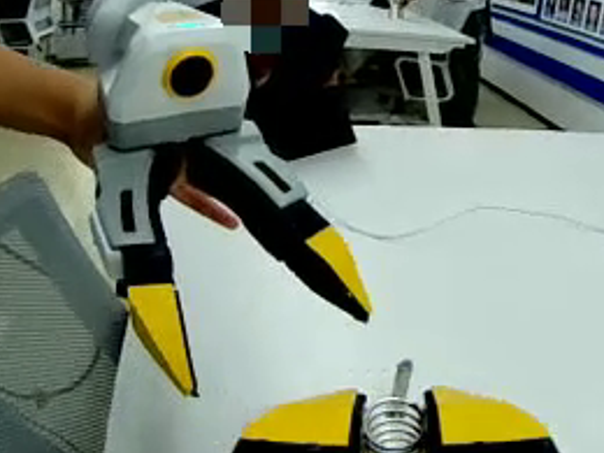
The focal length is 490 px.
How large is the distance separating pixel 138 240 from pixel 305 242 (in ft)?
0.256

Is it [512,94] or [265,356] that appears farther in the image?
[512,94]

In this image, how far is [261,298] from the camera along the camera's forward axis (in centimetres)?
48.1

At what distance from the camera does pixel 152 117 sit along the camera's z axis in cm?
22.9

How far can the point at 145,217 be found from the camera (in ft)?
0.719

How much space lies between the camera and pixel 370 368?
0.404m

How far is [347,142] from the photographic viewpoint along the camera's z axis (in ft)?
2.753

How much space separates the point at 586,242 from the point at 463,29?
2278mm

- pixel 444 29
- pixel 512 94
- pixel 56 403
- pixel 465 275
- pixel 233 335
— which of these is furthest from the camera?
pixel 512 94

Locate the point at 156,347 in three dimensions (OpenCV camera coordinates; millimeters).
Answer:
(-59, 49, 187)

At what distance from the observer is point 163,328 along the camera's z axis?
19.1cm

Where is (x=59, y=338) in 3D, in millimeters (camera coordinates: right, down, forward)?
(-212, 100, 380)

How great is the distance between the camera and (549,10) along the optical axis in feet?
10.355

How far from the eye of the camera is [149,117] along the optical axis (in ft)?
0.751

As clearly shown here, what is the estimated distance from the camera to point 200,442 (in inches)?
13.13

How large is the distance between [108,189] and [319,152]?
606 millimetres

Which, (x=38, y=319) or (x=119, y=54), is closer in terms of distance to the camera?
(x=119, y=54)

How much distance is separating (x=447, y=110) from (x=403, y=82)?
1.240 ft

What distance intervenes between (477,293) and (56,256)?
41.1cm

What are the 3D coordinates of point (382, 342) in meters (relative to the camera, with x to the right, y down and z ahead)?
(0.069, 0.106, 0.430)

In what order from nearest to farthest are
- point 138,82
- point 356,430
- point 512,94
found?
point 356,430
point 138,82
point 512,94

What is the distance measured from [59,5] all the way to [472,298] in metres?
4.773

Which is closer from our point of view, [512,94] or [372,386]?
[372,386]
